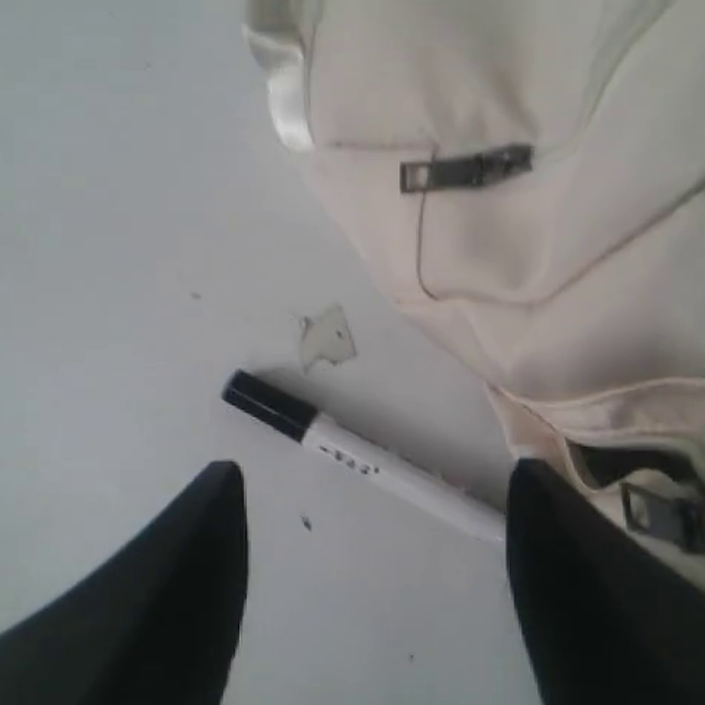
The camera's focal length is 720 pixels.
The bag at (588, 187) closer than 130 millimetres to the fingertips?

yes

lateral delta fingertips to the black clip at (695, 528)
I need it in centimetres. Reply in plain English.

The arm's lateral step to align the jaws with the black clip at (695, 528) is 6.1 centimetres right.

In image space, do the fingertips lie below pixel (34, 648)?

No.

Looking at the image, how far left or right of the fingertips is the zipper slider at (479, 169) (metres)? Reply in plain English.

The left/right displacement of the zipper slider at (479, 169) relative to the tool tip is 0.032 metres right.

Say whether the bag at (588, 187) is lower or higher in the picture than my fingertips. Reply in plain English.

The bag at (588, 187) is higher in the picture.

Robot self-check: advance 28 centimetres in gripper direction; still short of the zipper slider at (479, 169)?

no

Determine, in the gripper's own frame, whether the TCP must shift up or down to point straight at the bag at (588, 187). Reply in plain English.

In the tool frame, pointing straight at the bag at (588, 187) requires the gripper to move up.

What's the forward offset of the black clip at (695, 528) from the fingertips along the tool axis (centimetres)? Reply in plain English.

In the pointing direction, the distance still to close between the jaws and the black clip at (695, 528) is 1.4 centimetres.

